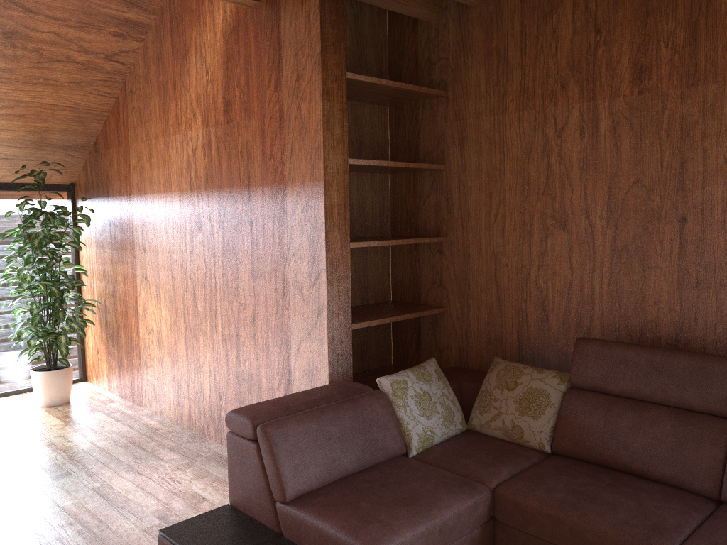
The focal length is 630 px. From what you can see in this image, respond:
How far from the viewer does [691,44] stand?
7.94ft

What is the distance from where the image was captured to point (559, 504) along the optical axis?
2121 mm

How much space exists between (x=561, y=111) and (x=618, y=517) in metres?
1.72

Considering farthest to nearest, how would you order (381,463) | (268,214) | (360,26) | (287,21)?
(360,26)
(268,214)
(287,21)
(381,463)

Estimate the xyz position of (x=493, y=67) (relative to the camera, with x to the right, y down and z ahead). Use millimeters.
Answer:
(580, -1017, 3061)

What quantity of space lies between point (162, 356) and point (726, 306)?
315cm

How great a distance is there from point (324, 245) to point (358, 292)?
2.54 ft

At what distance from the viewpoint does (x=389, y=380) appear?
2670mm

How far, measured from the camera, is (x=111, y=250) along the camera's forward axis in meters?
4.45

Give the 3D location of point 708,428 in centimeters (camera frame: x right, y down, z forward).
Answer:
(117, 54, 220)

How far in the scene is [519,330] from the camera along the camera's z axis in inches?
121

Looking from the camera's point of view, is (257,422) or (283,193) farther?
(283,193)

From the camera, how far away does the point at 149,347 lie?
4131 mm

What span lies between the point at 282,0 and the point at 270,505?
215 cm

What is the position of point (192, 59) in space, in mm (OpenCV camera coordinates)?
(-991, -1187, 3444)

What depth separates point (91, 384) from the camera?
4.90 metres

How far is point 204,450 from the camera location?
3.49 metres

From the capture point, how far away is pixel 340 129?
2.78 meters

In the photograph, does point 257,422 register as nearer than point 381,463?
Yes

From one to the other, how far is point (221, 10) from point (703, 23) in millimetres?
2214

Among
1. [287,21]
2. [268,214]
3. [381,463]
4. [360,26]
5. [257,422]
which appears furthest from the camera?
[360,26]

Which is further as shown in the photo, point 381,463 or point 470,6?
point 470,6

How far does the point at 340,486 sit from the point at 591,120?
6.04 ft
